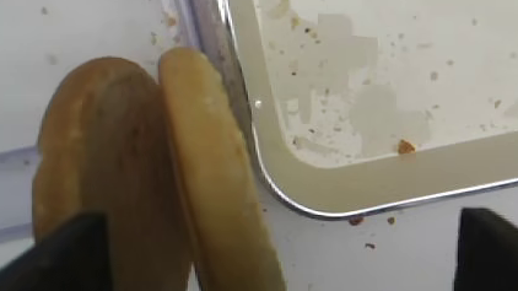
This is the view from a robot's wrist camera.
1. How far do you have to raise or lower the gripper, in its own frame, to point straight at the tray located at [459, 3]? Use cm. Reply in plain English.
The TCP, moving up or down in the gripper frame to center on the tray located at [459, 3], needs to go 3 centimetres up.
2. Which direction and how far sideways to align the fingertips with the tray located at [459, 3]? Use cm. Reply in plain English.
The arm's lateral step to align the jaws with the tray located at [459, 3] is 7 centimetres to the right.
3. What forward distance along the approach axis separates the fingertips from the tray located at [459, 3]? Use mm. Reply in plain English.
In the gripper's forward direction, the gap from the tips to the tray located at [459, 3] measures 117 millimetres.
